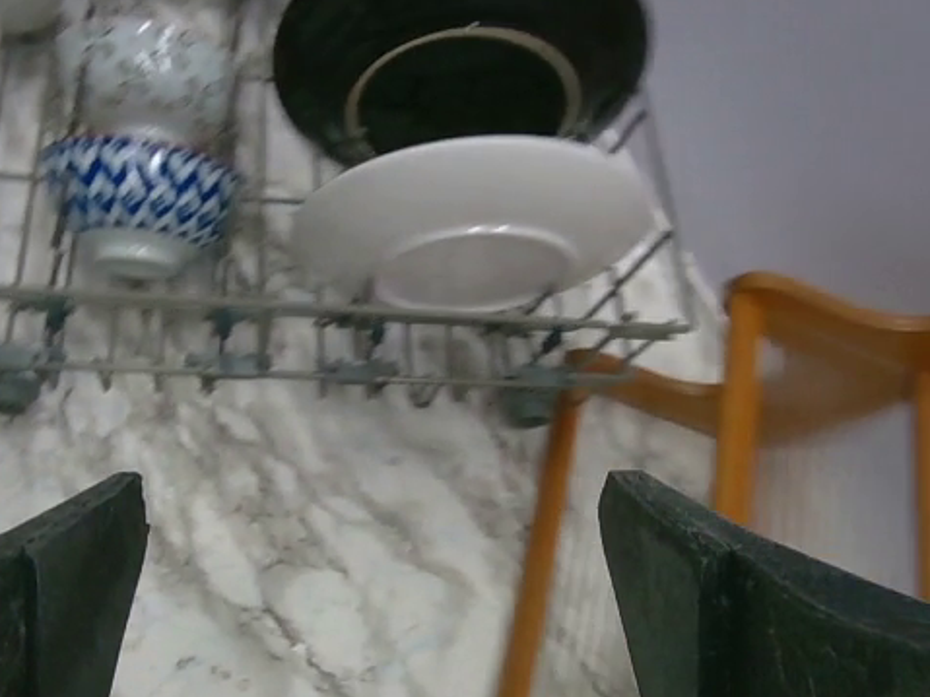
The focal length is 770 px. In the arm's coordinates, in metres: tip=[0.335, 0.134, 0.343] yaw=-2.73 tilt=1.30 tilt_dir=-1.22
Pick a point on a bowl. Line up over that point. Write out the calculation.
Bowl: at (144, 202)
Going straight down, the gripper lands at: (253, 646)
Error right in the picture ≈ -0.082 m
Error up in the picture ≈ 0.219 m
Picture right, in the arm's axes = (cos(yaw), sin(yaw)) = (cos(-2.73), sin(-2.73)) = (-0.916, -0.400)
Picture up, in the arm's axes = (-sin(yaw), cos(yaw)) = (0.400, -0.916)
Move = error right · picture right + error up · picture up = -0.082 · (-0.916, -0.400) + 0.219 · (0.400, -0.916) = (0.163, -0.168) m
Target = tip + move = (0.335, 0.134) + (0.163, -0.168) = (0.498, -0.034) m
Distance to move = √(0.163² + (-0.168)²) = 0.234 m
Lined up before the move (within 0.02 m)? 0.234 ≥ 0.02, so no
